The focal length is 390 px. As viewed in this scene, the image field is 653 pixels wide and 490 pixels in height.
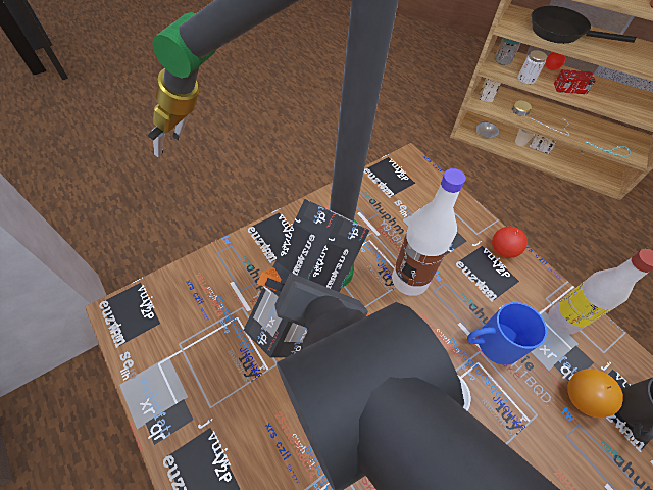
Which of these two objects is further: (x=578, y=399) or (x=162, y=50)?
(x=578, y=399)

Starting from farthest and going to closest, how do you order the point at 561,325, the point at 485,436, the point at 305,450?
the point at 561,325 > the point at 305,450 > the point at 485,436

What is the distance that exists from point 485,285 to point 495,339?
0.155 m

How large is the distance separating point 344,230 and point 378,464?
0.308 metres

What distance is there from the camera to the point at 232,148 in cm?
206.9

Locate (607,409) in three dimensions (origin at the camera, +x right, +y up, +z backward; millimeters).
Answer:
(441, -258, -612)

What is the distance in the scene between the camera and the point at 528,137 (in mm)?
2045

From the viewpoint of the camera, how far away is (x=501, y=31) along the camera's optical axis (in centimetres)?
165.4

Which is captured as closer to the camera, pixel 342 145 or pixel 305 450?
pixel 342 145

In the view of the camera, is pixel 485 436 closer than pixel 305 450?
Yes

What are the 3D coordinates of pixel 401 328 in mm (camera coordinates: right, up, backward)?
(51, -56, -264)

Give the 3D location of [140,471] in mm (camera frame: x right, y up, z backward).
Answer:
(-601, -729, -1258)

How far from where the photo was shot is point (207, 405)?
0.654m

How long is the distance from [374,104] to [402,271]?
0.366m

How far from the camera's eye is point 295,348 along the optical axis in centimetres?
51.9

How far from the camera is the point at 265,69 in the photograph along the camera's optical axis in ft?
8.061

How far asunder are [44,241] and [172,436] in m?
0.881

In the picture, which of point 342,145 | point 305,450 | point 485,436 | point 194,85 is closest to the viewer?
point 485,436

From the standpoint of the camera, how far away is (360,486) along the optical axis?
0.597 meters

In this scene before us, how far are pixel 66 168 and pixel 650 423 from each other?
2356mm

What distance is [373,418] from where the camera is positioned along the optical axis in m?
0.227

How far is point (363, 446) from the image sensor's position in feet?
0.744

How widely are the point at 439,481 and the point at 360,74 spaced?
1.165 feet
